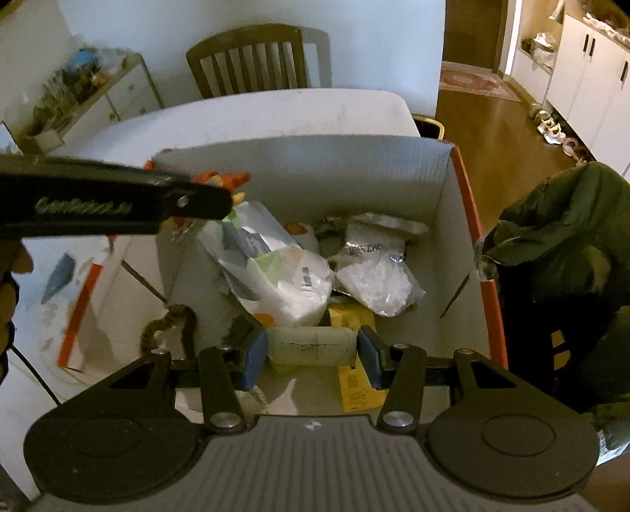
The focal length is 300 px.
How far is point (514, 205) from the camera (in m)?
0.57
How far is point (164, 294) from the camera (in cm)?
28.2
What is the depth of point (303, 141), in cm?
22.9
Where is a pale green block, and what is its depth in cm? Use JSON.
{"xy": [311, 347], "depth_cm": 13.5}
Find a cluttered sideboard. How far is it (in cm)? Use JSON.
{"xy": [94, 97], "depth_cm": 77.3}
